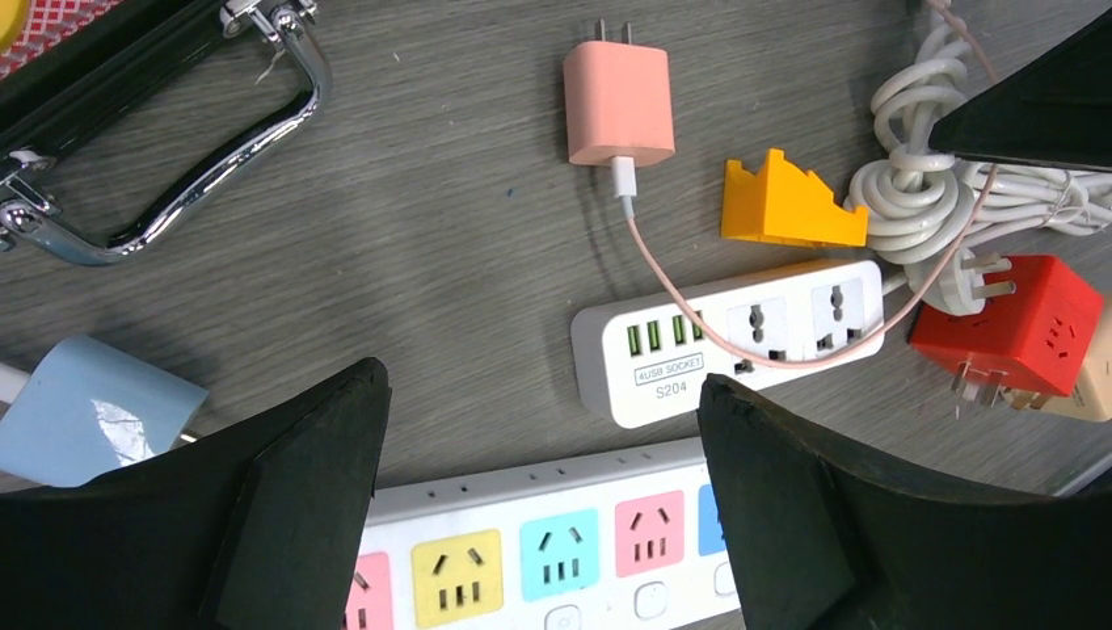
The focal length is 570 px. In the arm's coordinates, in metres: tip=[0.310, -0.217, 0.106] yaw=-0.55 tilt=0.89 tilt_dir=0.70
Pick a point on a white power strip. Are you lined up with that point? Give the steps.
White power strip: at (794, 311)
Where the gripper would land if it went straight down: (463, 351)
Offset right in the picture: about 0.149 m
Offset up in the picture: about 0.017 m
Picture right, in the arm's axes = (cos(yaw), sin(yaw)) = (cos(-0.55), sin(-0.55)) = (0.853, -0.523)
Picture up, in the arm's axes = (-sin(yaw), cos(yaw)) = (0.523, 0.853)
Move = offset right * picture right + offset up * picture up = 0.149 * (0.853, -0.523) + 0.017 * (0.523, 0.853) = (0.136, -0.063) m
Target = tip + move = (0.310, -0.217) + (0.136, -0.063) = (0.446, -0.280) m
Distance to move = sqrt(0.136^2 + (-0.063)^2) = 0.150 m
Lined up (within 0.02 m)? 0.150 >= 0.02, so no
